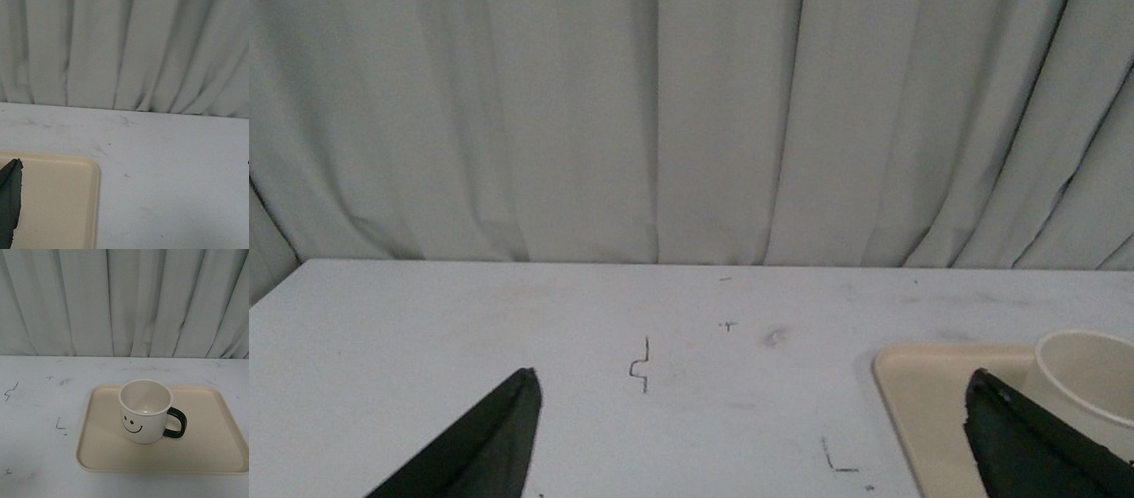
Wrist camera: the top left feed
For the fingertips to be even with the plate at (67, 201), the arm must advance 8.2 inches.
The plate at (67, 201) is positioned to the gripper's left.
